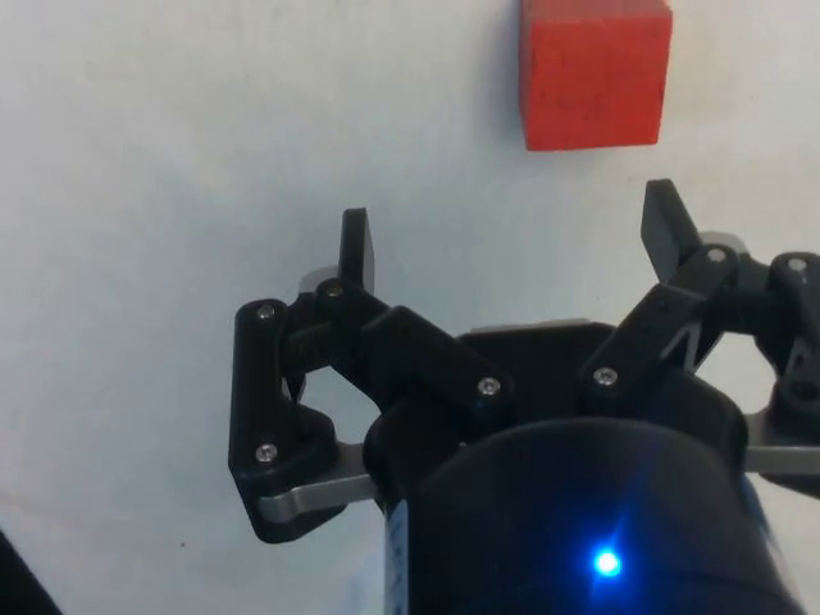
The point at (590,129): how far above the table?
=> 4.8cm
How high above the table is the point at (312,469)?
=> 23.1cm
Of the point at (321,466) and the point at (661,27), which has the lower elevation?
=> The point at (661,27)
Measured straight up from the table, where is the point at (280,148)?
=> 0.0cm
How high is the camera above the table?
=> 33.0cm
